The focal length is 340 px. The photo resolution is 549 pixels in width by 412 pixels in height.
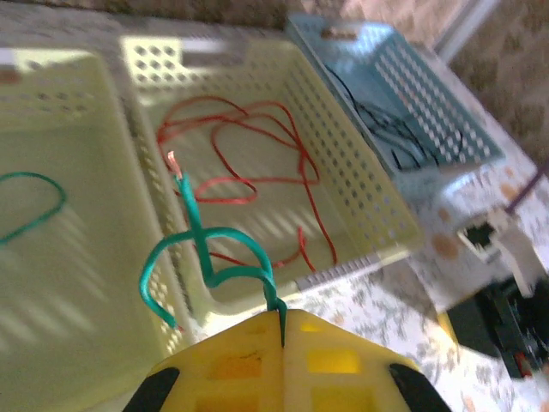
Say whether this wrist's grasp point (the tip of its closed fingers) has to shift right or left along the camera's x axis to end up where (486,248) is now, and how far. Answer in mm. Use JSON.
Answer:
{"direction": "right", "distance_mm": 179}

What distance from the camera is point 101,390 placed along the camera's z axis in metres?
0.23

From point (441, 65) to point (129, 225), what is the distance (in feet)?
2.43

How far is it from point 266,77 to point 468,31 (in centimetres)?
58.5

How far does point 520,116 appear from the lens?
0.68 meters

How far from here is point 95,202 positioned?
30.3 cm

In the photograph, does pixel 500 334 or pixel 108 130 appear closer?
pixel 500 334

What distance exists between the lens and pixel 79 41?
1.356 ft

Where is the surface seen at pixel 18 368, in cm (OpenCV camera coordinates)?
(-17.4, 10.9, 22.3)

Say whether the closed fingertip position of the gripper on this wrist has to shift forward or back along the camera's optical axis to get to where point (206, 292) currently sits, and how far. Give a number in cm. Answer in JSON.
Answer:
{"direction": "forward", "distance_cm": 11.6}

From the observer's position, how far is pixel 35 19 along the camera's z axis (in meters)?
0.41

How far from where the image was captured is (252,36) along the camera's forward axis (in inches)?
21.64

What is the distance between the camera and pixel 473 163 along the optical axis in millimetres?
391

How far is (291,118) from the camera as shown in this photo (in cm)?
39.8

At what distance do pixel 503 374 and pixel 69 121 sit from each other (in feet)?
1.70

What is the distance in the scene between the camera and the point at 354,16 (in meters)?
0.64

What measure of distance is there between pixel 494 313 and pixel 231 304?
237mm

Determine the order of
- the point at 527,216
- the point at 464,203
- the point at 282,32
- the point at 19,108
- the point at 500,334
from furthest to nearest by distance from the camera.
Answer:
the point at 282,32 → the point at 527,216 → the point at 464,203 → the point at 19,108 → the point at 500,334

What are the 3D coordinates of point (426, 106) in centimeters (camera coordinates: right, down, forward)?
(22.9, -15.4, 50.9)

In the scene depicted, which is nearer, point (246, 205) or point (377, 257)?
point (377, 257)

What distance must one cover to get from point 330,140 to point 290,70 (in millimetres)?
114

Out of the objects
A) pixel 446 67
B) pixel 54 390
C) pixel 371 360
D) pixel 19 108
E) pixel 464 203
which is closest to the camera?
pixel 371 360

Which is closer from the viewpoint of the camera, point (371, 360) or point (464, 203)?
point (371, 360)

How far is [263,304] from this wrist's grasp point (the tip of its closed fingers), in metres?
0.13

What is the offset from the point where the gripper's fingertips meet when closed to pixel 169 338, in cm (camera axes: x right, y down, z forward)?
(-7.7, 5.7, 13.6)

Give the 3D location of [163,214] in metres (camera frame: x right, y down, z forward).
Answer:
(-0.086, 0.006, 0.250)

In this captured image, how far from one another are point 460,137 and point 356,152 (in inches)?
8.31
